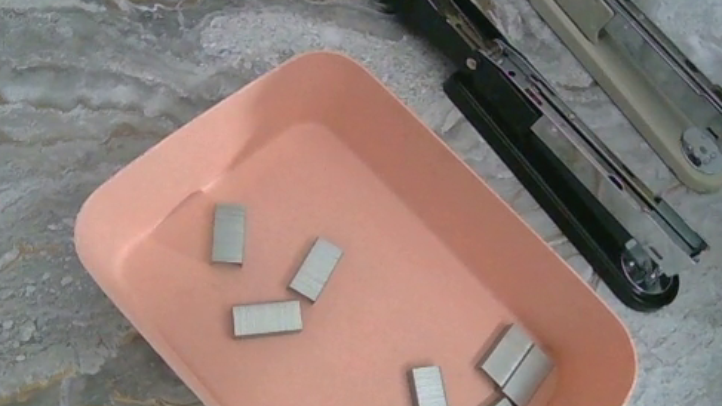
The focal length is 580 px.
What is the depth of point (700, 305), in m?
0.287
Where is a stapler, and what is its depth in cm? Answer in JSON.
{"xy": [525, 135], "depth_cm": 28.3}
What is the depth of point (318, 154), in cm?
26.4
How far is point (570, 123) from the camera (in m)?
0.275
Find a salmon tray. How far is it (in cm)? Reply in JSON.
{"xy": [151, 239], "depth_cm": 23.1}
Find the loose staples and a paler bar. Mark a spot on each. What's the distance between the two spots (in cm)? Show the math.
Loose staples: pixel (266, 316), depth ≈ 22.7 cm
Paler bar: pixel (596, 11), depth ≈ 31.4 cm
Offset across the image ≈ 22.5 cm
Depth offset = 31.4 - 22.7 = 8.7 cm
Straight-line distance = sqrt(offset across the image^2 + depth offset^2) = sqrt(22.5^2 + 8.7^2) = 24.1 cm
